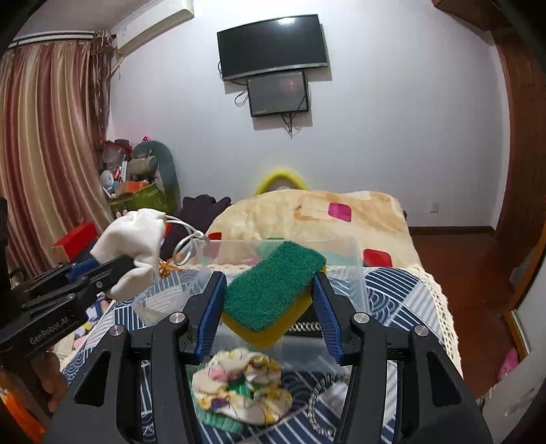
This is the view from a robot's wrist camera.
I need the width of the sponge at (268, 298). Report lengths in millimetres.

40

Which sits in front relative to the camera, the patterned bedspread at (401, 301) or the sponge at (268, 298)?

sponge

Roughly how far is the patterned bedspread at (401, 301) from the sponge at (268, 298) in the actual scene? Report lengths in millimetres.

202

